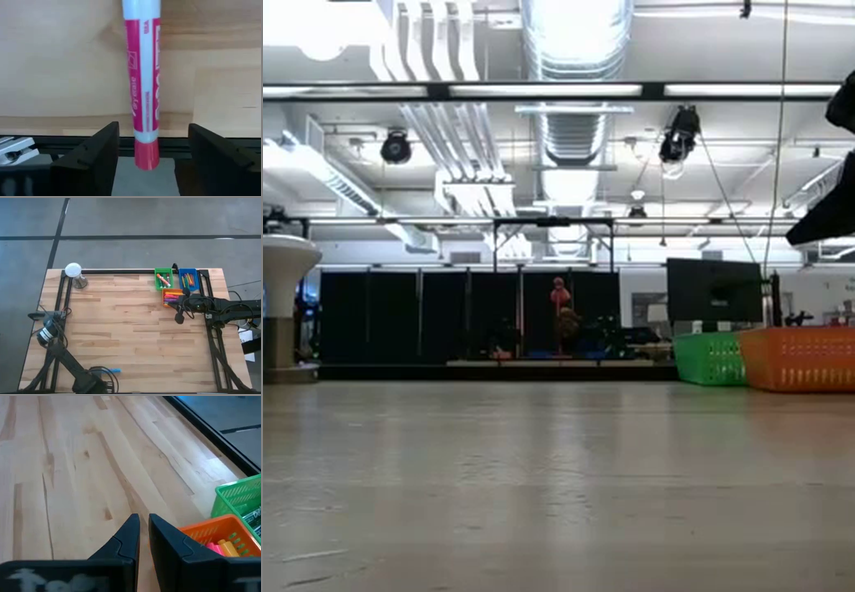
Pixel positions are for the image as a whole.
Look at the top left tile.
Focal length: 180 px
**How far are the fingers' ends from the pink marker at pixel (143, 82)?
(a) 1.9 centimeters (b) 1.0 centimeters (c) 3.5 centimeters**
(c) 3.5 centimeters

